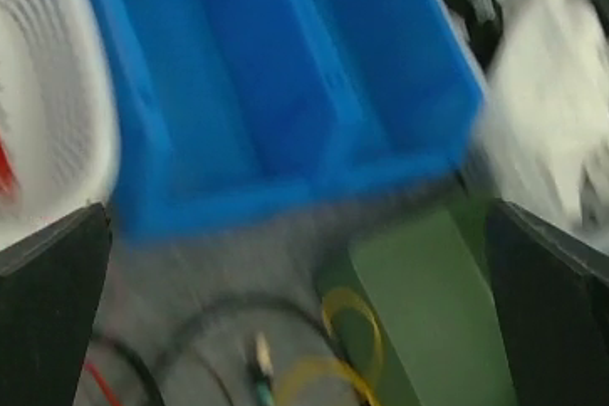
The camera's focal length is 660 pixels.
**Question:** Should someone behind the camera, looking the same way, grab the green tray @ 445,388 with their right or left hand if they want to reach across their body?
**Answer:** left

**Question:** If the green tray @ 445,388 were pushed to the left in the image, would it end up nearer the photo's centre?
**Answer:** yes

